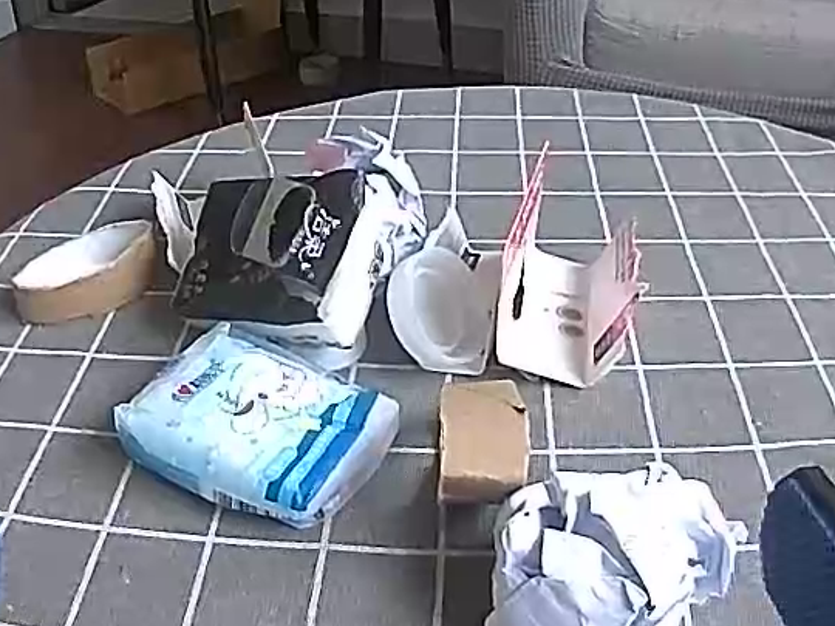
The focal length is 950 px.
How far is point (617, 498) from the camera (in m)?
0.213
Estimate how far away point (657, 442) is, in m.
0.278
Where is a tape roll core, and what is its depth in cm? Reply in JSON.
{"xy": [82, 274], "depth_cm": 36.4}
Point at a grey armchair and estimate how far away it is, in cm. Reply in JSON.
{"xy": [772, 47], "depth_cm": 105.4}
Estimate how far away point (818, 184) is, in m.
0.411
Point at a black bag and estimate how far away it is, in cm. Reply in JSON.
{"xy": [280, 251], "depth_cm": 30.2}
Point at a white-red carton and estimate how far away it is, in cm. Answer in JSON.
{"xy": [572, 303], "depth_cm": 34.2}
